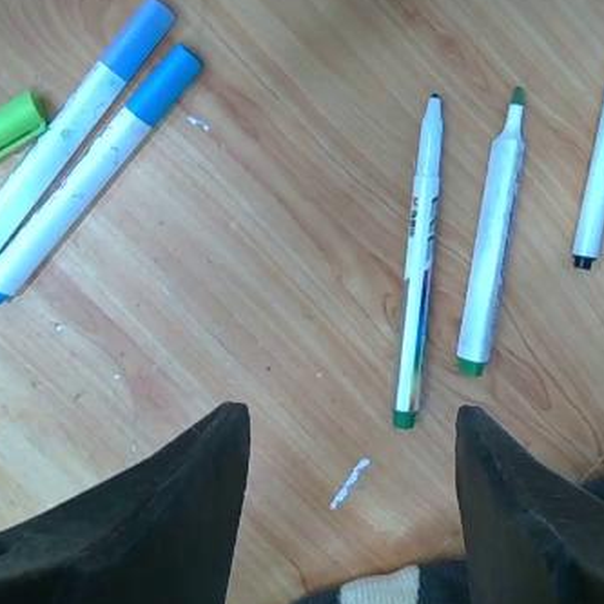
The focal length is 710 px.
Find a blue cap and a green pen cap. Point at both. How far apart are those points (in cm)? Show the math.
Blue cap: at (146, 28), depth: about 25.5 cm
Green pen cap: at (17, 122), depth: about 25.7 cm
Gap across the image: about 5.9 cm
Depth gap = 25.7 - 25.5 = 0.2 cm
Distance = sqrt(gap across the image^2 + depth gap^2) = sqrt(5.9^2 + 0.2^2) = 5.9 cm
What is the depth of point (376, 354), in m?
0.287
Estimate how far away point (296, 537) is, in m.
0.298
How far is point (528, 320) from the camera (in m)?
0.287
